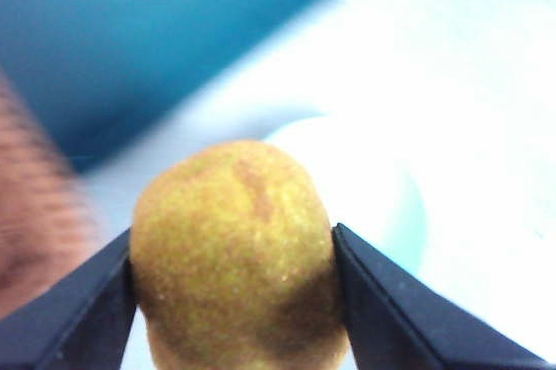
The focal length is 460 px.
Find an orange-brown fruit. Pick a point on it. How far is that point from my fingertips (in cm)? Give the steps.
Where the fingertips would meet: pixel (242, 238), depth ~ 12.3 cm
Orange-brown fruit: pixel (234, 273), depth ~ 9.0 cm
Ahead = object depth - fingertip depth = 9.0 - 12.3 = -3.3 cm
Right of the fingertips ~ -0.2 cm
Down from the fingertips ~ -0.1 cm
Total distance = sqrt(ahead**2 + right**2 + down**2) = sqrt((-3.3)**2 + (-0.2)**2 + (-0.1)**2) = 3.3 cm
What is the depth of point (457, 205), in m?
0.343
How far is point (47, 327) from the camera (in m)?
0.077
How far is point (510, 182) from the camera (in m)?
0.359
